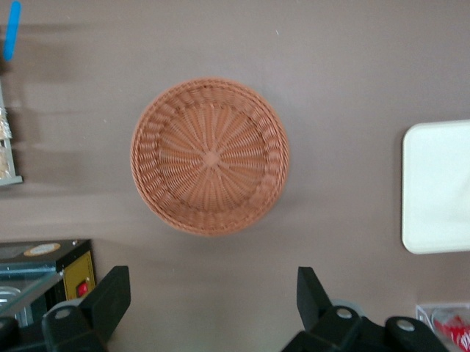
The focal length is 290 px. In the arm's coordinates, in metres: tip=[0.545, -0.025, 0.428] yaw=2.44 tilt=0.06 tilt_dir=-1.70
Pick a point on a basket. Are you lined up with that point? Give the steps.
Basket: at (210, 157)
Going straight down, the gripper lands at: (237, 182)
Gap right in the image ≈ -0.052 m
Gap up in the image ≈ 0.052 m
Image right, in the arm's axes = (cos(yaw), sin(yaw)) = (cos(2.44), sin(2.44)) = (-0.764, 0.645)
Image up, in the arm's axes = (-sin(yaw), cos(yaw)) = (-0.645, -0.764)
Move = gap right × image right + gap up × image up = -0.052 × (-0.764, 0.645) + 0.052 × (-0.645, -0.764) = (0.006, -0.073) m
Goal = tip + move = (0.545, -0.025) + (0.006, -0.073) = (0.551, -0.098) m
Distance to move = √(0.006² + (-0.073)²) = 0.073 m
Lined up (within 0.02 m)? 0.073 ≥ 0.02, so no
